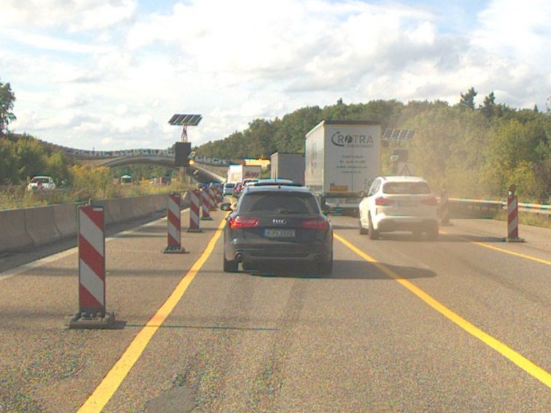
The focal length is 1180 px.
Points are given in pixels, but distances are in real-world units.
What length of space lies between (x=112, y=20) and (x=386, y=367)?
4.79 meters

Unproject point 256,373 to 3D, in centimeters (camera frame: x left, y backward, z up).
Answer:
(15, -948, -128)

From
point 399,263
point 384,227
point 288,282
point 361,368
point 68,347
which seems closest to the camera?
point 361,368

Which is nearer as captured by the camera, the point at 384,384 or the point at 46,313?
the point at 384,384

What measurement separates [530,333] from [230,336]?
10.2ft

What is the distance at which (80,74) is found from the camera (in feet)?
41.0

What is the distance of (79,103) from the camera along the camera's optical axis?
12.5 metres

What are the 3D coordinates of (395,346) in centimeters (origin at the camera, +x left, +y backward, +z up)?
(-112, -1102, -125)

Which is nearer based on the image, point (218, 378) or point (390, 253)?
point (218, 378)

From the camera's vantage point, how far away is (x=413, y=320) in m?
13.2

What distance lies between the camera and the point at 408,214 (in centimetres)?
3111

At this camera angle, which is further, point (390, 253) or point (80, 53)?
point (390, 253)

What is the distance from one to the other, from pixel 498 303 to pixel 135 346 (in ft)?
20.0

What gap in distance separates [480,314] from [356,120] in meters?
38.0

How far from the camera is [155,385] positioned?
8.82m

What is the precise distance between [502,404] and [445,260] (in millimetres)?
15481

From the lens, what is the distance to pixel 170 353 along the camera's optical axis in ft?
34.6

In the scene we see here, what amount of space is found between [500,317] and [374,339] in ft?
8.83

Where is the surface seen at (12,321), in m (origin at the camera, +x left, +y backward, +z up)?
(2.78, -12.53, -1.15)

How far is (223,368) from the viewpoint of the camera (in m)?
9.58

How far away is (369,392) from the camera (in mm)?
8650

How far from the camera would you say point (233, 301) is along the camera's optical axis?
15.1 m

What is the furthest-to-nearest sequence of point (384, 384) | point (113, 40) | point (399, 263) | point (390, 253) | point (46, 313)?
point (390, 253)
point (399, 263)
point (46, 313)
point (113, 40)
point (384, 384)
